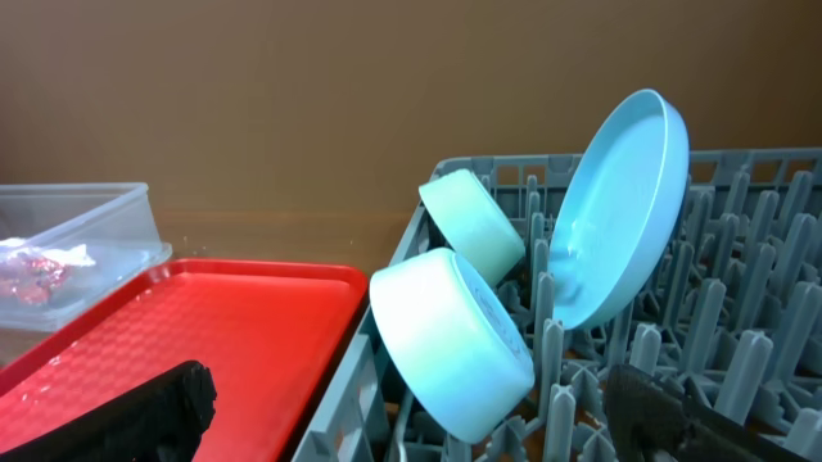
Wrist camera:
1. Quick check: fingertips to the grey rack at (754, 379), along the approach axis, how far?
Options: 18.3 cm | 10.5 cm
10.5 cm
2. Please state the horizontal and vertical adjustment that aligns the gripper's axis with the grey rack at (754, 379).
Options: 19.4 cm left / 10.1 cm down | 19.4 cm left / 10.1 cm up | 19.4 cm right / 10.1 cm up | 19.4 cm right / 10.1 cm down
19.4 cm right / 10.1 cm down
